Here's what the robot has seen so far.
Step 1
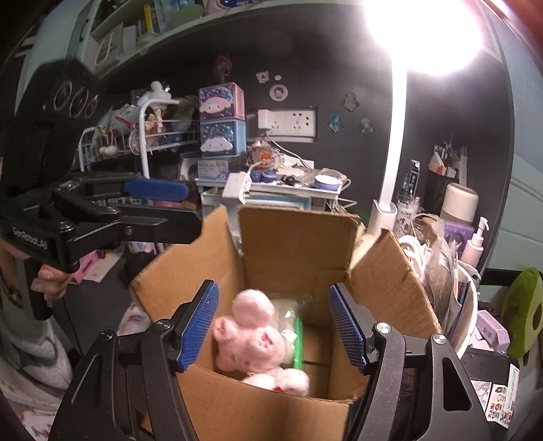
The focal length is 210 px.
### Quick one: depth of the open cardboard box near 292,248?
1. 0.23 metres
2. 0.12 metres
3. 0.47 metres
1

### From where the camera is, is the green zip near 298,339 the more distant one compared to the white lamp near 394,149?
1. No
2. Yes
1

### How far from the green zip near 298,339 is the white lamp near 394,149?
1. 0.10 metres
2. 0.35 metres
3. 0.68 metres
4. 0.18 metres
2

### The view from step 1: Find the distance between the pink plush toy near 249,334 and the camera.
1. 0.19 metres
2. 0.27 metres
1

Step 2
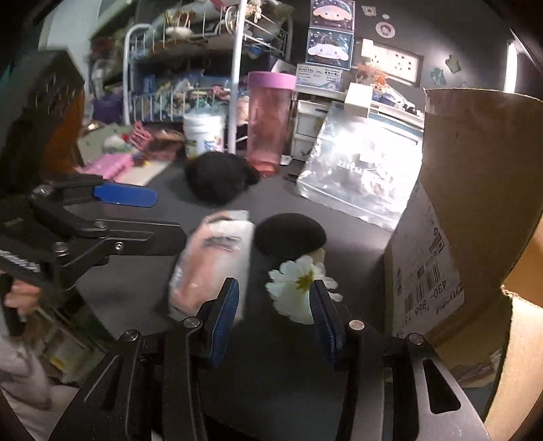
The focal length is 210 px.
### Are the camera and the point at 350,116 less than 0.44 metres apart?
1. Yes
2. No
1

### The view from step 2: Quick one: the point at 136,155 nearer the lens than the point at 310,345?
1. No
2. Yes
1

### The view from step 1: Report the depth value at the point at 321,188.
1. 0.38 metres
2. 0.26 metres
1

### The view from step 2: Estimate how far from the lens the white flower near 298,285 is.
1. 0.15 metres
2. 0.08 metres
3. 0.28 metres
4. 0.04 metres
1

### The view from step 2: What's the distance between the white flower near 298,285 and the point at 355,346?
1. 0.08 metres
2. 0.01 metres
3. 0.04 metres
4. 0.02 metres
1

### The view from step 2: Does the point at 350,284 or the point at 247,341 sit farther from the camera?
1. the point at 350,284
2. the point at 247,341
1

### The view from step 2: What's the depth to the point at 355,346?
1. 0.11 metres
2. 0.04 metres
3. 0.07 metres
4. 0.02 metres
3

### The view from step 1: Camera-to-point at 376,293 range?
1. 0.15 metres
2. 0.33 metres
1

